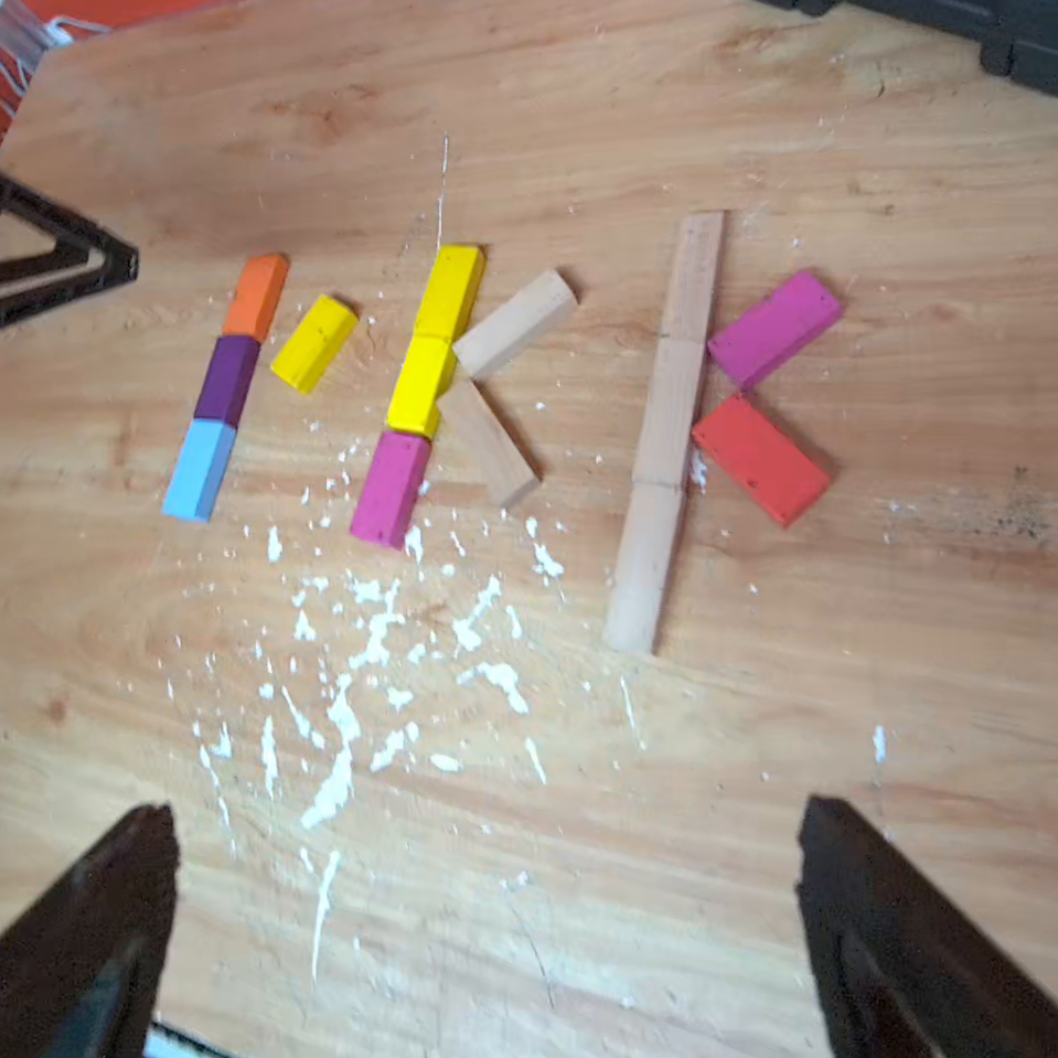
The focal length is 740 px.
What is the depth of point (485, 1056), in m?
0.318
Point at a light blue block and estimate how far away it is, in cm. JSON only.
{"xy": [206, 448], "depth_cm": 49.1}
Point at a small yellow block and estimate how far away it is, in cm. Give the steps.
Pixel: (309, 351)
Opposite edges: (287, 384), (341, 304)
Apparent span = sqrt((341 - 287)^2 + (384 - 304)^2) = 97 px
True span ≈ 6.1 cm
Depth = focal length * true span / apparent span = 740 * 6.1 / 97 = 46.5 cm
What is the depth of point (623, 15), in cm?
51.4
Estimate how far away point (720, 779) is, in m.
0.324
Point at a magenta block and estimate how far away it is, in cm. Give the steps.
Pixel: (802, 310)
Opposite edges: (723, 370), (827, 290)
Apparent span = sqrt((827 - 723)^2 + (370 - 290)^2) = 131 px
True span ≈ 6.3 cm
Depth = focal length * true span / apparent span = 740 * 6.3 / 131 = 35.6 cm
